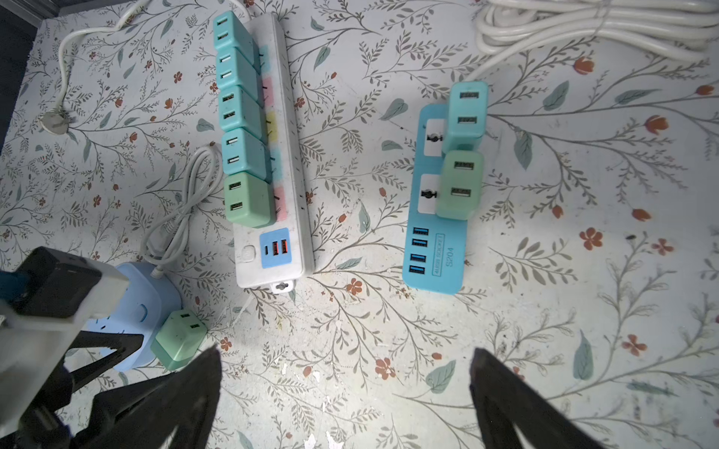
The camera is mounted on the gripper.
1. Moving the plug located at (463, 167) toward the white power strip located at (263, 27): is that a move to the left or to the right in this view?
Left.
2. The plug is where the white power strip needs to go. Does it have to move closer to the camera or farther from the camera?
Closer.
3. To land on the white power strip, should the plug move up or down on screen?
Up.
